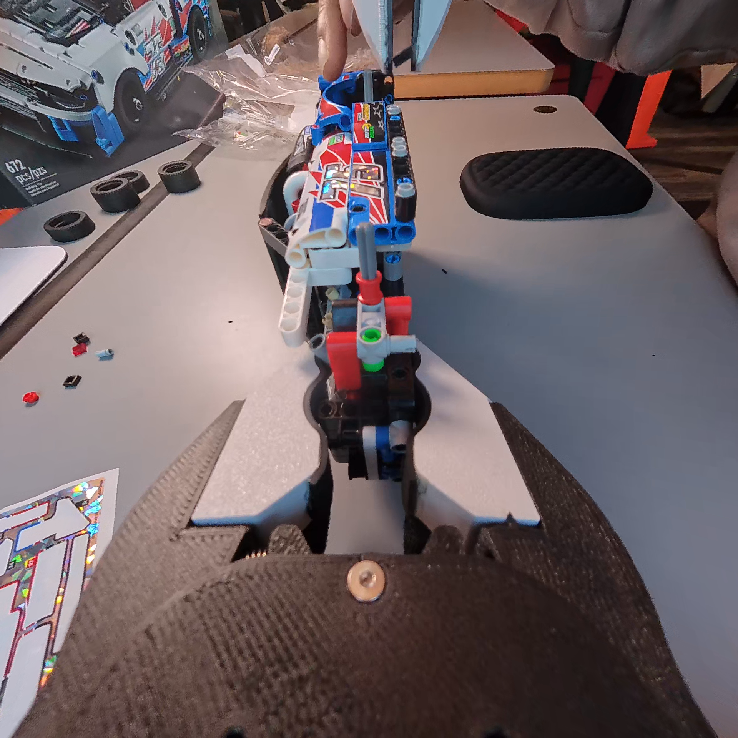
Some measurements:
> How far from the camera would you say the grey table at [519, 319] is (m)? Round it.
0.24 meters.
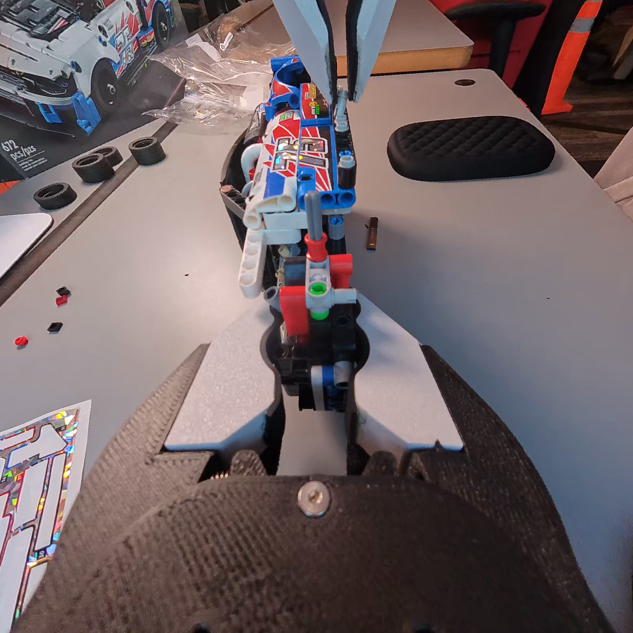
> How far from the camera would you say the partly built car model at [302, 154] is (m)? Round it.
0.12 meters.
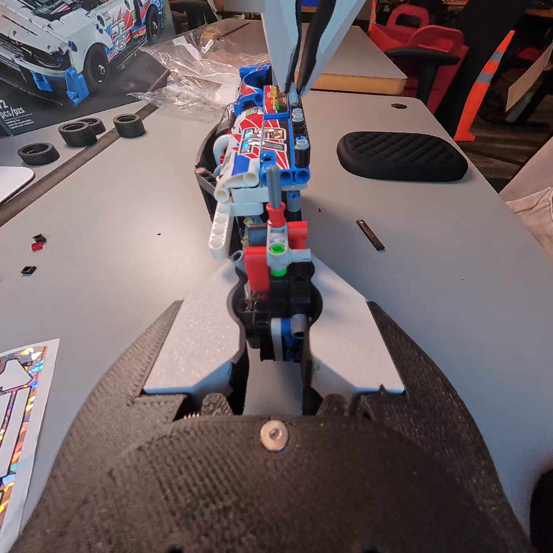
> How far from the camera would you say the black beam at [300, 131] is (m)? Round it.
0.11 meters.
